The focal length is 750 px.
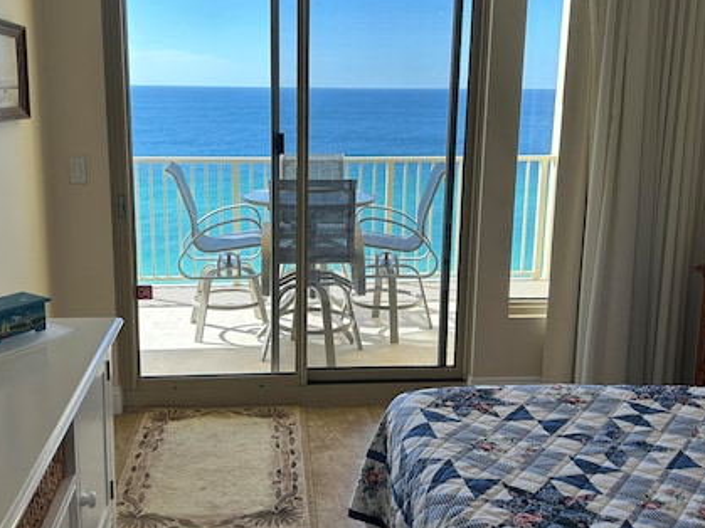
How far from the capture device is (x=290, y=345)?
11.8 feet

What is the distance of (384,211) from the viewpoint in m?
3.57

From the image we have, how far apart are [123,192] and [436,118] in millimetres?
1458

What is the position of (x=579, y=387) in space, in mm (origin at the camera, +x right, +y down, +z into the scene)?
(620, 338, 2099)

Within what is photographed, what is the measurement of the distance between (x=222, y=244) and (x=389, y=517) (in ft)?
6.37

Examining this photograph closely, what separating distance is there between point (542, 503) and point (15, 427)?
1.00 m

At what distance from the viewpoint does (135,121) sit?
3.28 meters

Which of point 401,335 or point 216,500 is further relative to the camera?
point 401,335

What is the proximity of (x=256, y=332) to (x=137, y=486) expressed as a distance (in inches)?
41.0

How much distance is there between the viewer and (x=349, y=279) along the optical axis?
3.62 m

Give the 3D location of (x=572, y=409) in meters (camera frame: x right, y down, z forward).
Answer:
(0.56, 0.37, 1.94)

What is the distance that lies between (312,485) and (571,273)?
1503 mm

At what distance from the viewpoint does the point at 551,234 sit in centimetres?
362

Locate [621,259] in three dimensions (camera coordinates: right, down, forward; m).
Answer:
(1.16, -0.02, 3.31)

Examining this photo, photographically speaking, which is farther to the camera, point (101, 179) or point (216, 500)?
point (101, 179)

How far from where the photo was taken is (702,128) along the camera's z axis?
3263 millimetres

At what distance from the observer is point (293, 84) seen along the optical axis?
10.8 feet

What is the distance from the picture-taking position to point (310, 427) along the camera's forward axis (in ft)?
10.9

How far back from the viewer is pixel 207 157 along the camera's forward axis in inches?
134

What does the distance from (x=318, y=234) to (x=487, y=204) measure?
0.78 metres
